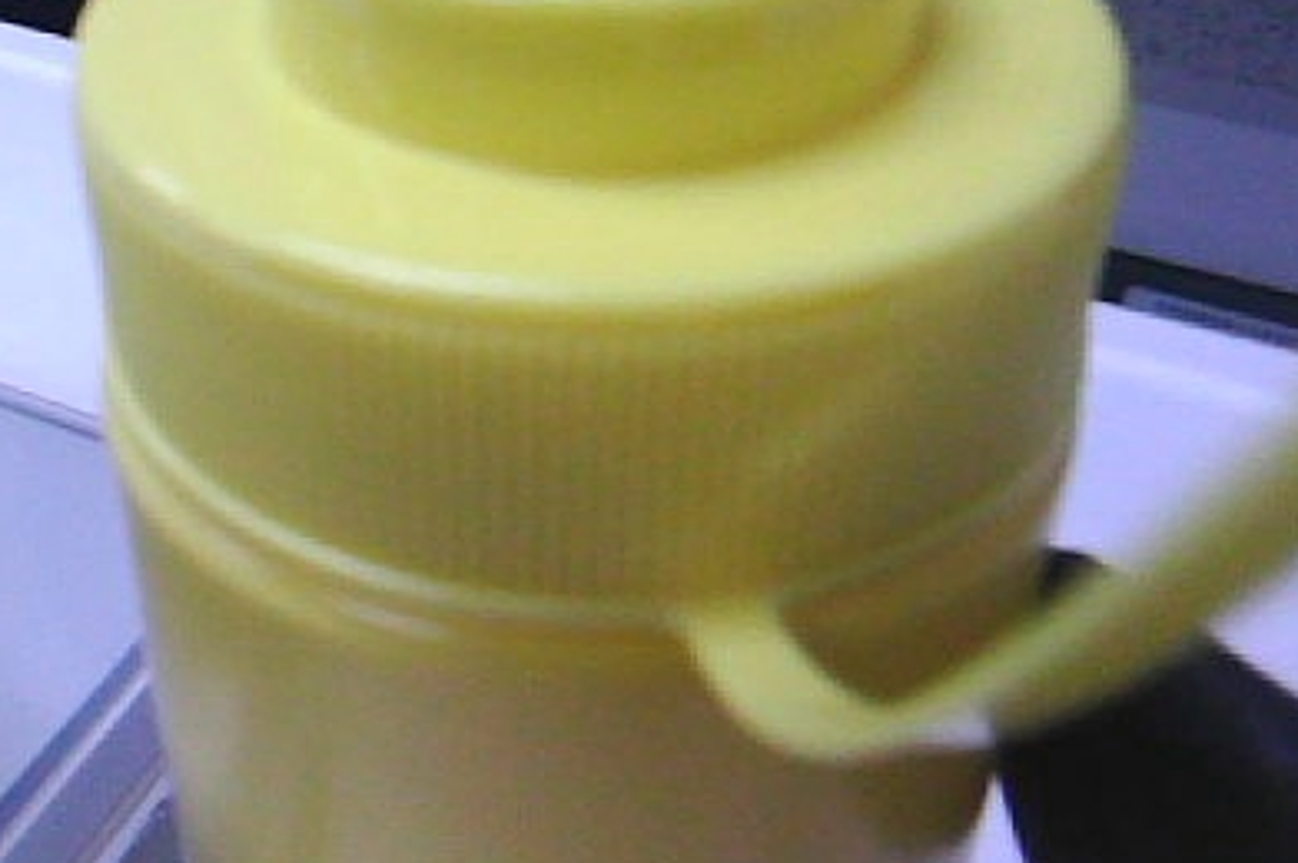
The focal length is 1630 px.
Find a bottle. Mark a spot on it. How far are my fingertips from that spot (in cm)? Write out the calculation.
Where the fingertips would meet: pixel (496, 682), depth ≈ 11.7 cm
Bottle: pixel (609, 170), depth ≈ 7.9 cm
Forward = object depth - fingertip depth = 7.9 - 11.7 = -3.8 cm
Right of the fingertips ≈ 0.5 cm
Down from the fingertips ≈ -3.5 cm
Distance = √(forward² + right² + down²) = √((-3.8)² + 0.5² + (-3.5)²) = 5.2 cm
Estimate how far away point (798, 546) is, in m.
0.078
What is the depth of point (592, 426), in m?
0.076
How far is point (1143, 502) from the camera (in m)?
0.297
